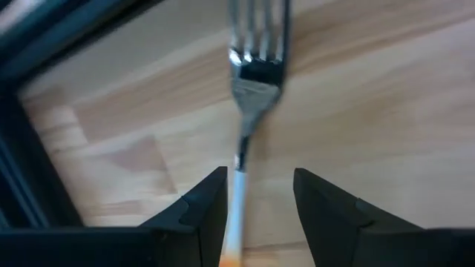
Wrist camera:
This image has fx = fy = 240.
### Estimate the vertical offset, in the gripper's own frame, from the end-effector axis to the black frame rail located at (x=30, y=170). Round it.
The up/down move of the end effector in its own frame that lines it up with the black frame rail located at (x=30, y=170) is 1 inch down.

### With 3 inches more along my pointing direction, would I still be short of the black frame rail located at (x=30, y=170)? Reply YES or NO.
NO.

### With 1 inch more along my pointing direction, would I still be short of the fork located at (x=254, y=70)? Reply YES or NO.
NO.

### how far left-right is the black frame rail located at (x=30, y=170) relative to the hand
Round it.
About 6 inches left.

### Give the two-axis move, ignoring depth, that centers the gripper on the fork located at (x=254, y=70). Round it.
0 inches left and 2 inches up in the gripper frame.

